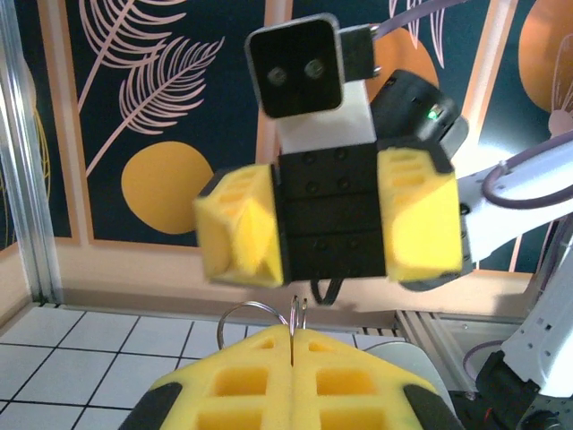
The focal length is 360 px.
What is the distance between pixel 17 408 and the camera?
46.5 centimetres

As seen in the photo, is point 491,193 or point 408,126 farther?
point 491,193

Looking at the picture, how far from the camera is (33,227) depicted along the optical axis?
65.6 cm

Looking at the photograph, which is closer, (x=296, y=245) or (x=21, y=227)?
(x=296, y=245)

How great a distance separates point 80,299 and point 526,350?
784mm

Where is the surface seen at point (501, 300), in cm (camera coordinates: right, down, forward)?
(46.3, 17.8, 74.8)

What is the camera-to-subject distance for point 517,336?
1.346 feet

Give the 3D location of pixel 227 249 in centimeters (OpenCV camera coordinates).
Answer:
(-1.9, 1.1, 11.6)

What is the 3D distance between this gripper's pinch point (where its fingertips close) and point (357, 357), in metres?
0.03

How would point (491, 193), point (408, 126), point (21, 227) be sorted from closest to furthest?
point (408, 126)
point (491, 193)
point (21, 227)

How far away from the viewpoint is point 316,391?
0.209ft

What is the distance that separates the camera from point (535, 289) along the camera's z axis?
28.62 inches

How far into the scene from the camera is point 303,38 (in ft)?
0.52

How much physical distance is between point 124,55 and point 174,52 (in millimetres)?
81

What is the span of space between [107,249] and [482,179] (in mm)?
664

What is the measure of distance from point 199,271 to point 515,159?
58.3cm

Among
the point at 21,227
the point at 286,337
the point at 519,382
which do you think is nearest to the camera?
the point at 286,337

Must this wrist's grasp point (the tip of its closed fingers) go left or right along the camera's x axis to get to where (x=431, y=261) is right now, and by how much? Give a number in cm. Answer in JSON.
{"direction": "right", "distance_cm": 4.3}

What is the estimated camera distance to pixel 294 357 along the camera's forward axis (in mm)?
74

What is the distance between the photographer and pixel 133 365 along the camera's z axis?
550 millimetres

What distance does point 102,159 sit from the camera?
0.64 meters

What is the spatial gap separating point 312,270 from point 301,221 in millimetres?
26

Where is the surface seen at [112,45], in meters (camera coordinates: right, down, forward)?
(-0.278, -0.277, 0.566)

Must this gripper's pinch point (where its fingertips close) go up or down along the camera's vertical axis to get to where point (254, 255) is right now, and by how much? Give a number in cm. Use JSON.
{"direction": "up", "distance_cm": 2.0}

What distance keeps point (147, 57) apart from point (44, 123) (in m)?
0.22

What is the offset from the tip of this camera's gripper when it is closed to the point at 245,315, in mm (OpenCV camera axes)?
(-78, 160, 604)

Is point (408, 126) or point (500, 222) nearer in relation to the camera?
point (408, 126)
